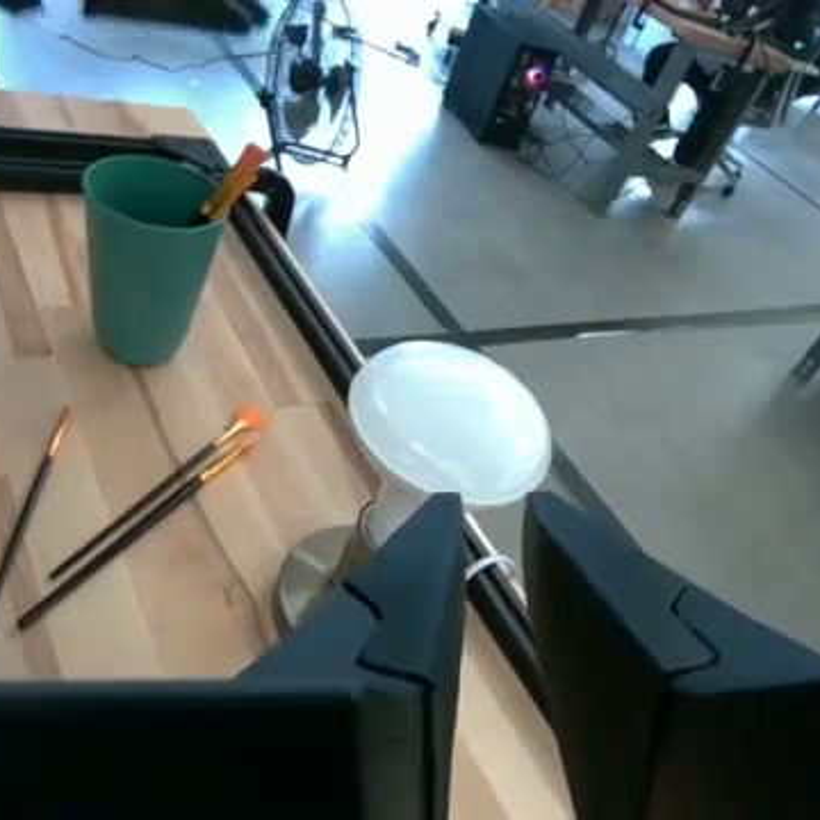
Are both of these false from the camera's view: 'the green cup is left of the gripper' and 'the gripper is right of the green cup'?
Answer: No.
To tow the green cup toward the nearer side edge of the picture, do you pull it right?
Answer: No.
